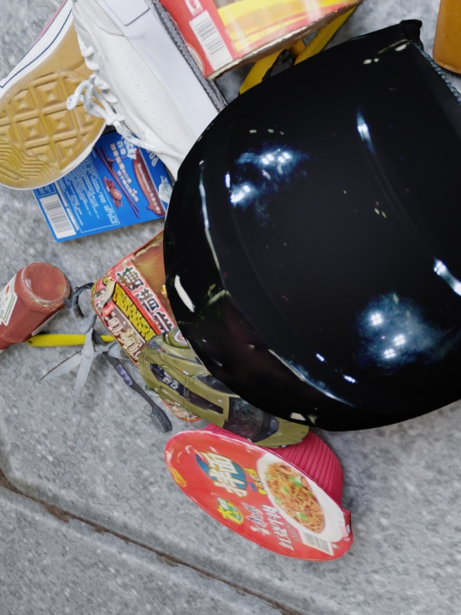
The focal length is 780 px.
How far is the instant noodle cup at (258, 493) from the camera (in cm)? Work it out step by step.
Edges: (166, 464), (344, 481)
Physical size across the view ≈ 16.9 cm
Size in the image = √((344 - 166)² + (481 - 464)²) = 179 px
Depth = focal length × physical size / size in the image = 780 × 16.9 / 179 = 73.6 cm
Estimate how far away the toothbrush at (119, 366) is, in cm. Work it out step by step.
Edges: (78, 286), (165, 432)
Physical size across the view ≈ 18.2 cm
Size in the image = √((165 - 78)² + (432 - 286)²) = 170 px
Depth = focal length × physical size / size in the image = 780 × 18.2 / 170 = 83.5 cm
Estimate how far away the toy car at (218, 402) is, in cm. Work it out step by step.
Edges: (150, 339), (291, 445)
Physical size across the view ≈ 14.6 cm
Size in the image = √((291 - 150)² + (445 - 339)²) = 176 px
Depth = focal length × physical size / size in the image = 780 × 14.6 / 176 = 64.7 cm
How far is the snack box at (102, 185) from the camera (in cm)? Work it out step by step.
Edges: (35, 200), (166, 168)
Physical size across the view ≈ 12.6 cm
Size in the image = √((166 - 35)² + (200 - 168)²) = 135 px
Depth = focal length × physical size / size in the image = 780 × 12.6 / 135 = 72.8 cm
